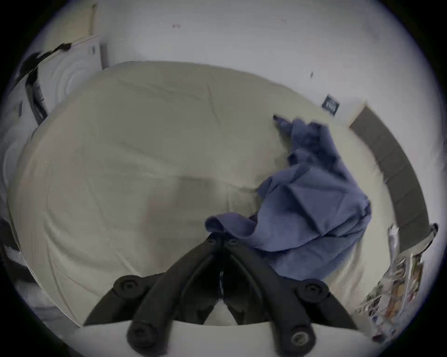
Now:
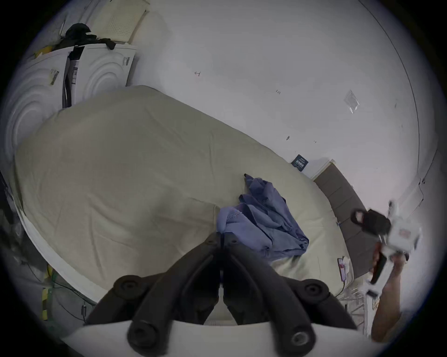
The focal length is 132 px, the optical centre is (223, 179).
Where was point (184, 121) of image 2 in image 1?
[168, 73]
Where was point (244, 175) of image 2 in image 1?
[274, 118]
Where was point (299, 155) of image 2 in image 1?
[328, 96]
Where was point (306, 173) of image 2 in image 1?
[339, 118]
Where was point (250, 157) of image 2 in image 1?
[272, 97]
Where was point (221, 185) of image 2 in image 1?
[235, 139]
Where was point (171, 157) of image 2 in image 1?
[138, 115]
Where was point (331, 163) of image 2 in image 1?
[365, 105]
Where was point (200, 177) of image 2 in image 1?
[191, 131]
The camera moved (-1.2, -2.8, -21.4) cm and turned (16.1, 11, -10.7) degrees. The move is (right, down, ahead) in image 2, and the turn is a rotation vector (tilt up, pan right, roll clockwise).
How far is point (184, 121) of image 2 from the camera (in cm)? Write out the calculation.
Same point in image 1: (168, 73)
Lens distortion: too large to triangulate
Estimated depth ~ 66.2 cm
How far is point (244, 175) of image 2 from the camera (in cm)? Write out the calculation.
Same point in image 1: (274, 118)
Lens distortion: too large to triangulate
Estimated depth ~ 56.7 cm
